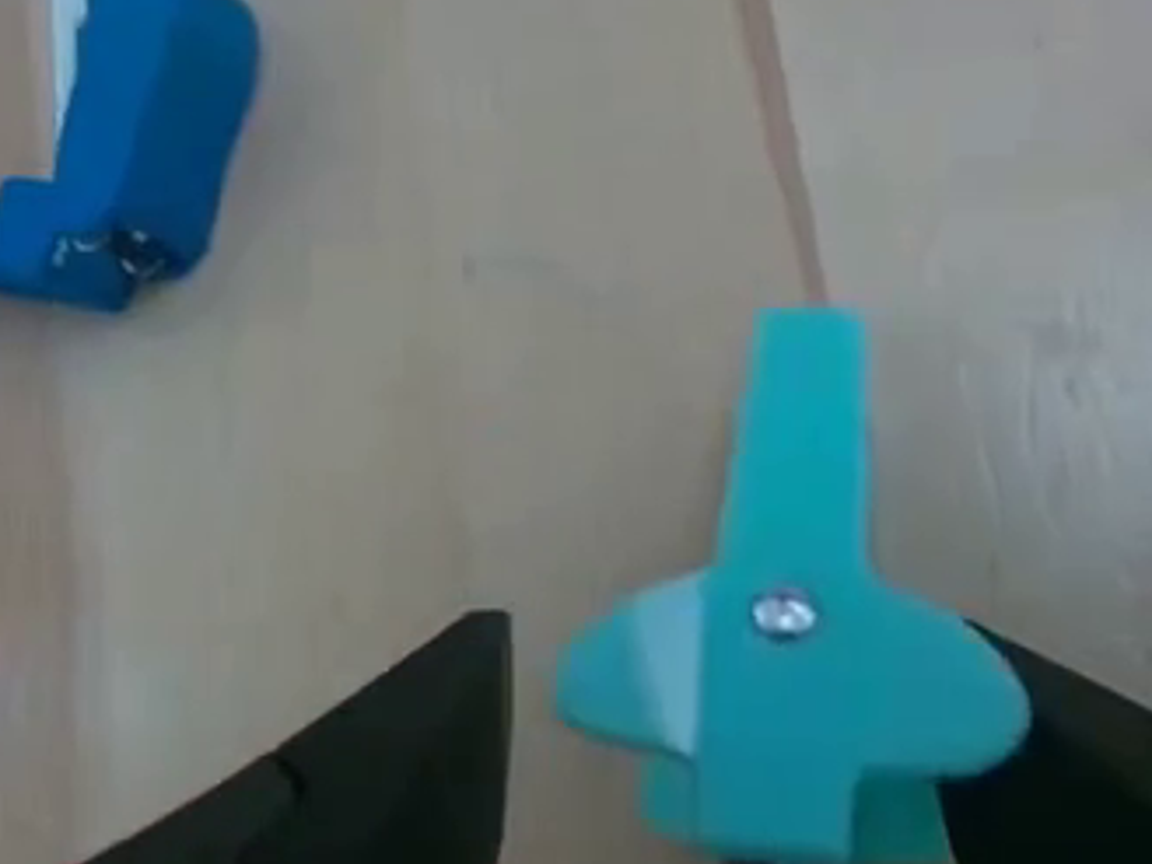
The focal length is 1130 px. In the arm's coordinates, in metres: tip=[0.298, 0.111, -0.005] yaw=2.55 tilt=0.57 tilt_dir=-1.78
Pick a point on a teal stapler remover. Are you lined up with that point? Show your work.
Teal stapler remover: at (789, 655)
Where the gripper would land: (721, 657)
Offset right in the image ≈ 0.010 m
Offset up in the image ≈ -0.001 m
Image right, in the arm's axes = (cos(yaw), sin(yaw)) = (cos(2.55), sin(2.55)) = (-0.830, 0.558)
Image up, in the arm's axes = (-sin(yaw), cos(yaw)) = (-0.558, -0.830)
Move = offset right × image right + offset up × image up = 0.010 × (-0.830, 0.558) + (-0.001) × (-0.558, -0.830) = (-0.008, 0.006) m
New position = tip + move = (0.298, 0.111) + (-0.008, 0.006) = (0.290, 0.117) m
Length of the move = √((-0.008)² + 0.006²) = 0.010 m
Lined up (within 0.02 m)? 0.010 < 0.02, so yes
